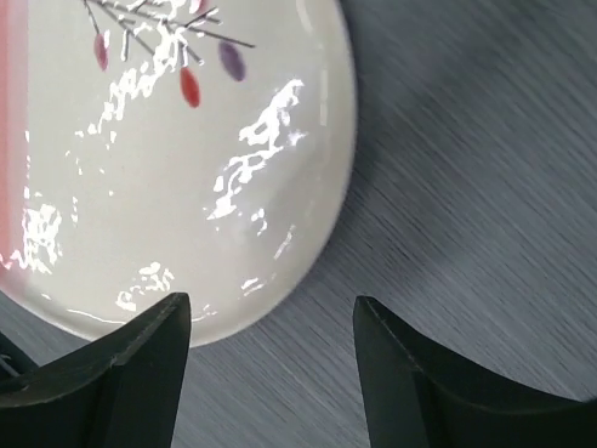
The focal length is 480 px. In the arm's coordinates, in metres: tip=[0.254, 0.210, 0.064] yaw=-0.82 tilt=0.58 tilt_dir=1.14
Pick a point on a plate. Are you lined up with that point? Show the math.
Plate: at (124, 129)
Going straight down, the gripper lands at: (296, 258)
Error right in the picture ≈ -0.074 m
Error up in the picture ≈ 0.046 m
Picture right, in the arm's axes = (cos(yaw), sin(yaw)) = (cos(-0.82), sin(-0.82)) = (0.682, -0.731)
Picture up, in the arm's axes = (-sin(yaw), cos(yaw)) = (0.731, 0.682)
Move = error right × picture right + error up × picture up = -0.074 × (0.682, -0.731) + 0.046 × (0.731, 0.682) = (-0.017, 0.085) m
Goal = tip + move = (0.254, 0.210) + (-0.017, 0.085) = (0.237, 0.295) m
Distance to move = √((-0.017)² + 0.085²) = 0.087 m
Lined up (within 0.02 m)? 0.087 ≥ 0.02, so no
